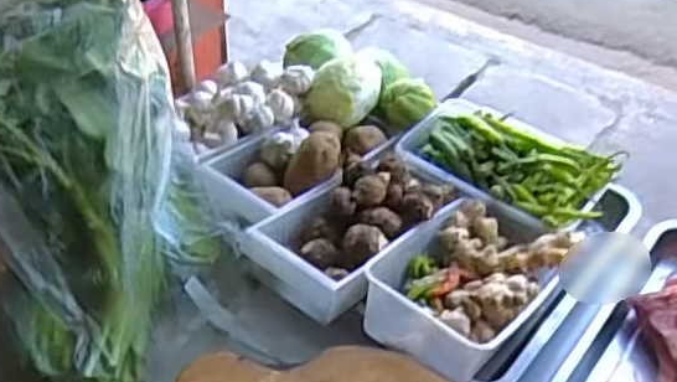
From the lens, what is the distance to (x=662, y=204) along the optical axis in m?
2.200

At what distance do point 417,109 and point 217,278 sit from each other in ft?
1.196

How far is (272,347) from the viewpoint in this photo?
862 mm

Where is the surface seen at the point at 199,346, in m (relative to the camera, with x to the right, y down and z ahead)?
(-0.164, 0.182, 0.859)

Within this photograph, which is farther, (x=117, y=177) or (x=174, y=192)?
(x=174, y=192)

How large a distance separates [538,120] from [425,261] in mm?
1794

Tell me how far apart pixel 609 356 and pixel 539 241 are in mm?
156

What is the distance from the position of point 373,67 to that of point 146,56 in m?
0.335

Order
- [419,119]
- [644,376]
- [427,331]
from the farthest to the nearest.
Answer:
[419,119]
[644,376]
[427,331]

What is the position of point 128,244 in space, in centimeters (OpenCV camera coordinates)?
(-22.7, 5.8, 78.7)

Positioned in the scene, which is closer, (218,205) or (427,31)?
(218,205)

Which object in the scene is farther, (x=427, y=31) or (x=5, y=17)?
(x=427, y=31)

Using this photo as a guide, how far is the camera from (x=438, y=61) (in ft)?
8.975

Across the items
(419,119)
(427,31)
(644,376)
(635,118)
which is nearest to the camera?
(644,376)

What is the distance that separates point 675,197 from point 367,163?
5.124 feet

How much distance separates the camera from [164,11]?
1.009m

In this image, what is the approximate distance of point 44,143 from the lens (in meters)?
0.775

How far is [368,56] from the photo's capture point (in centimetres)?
107.5

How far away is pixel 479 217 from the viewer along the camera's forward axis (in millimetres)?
901

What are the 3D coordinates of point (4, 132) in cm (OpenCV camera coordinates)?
(-35.2, -6.2, 76.1)

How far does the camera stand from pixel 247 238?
31.88 inches

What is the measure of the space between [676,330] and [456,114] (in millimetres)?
394

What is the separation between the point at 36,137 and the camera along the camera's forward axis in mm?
772
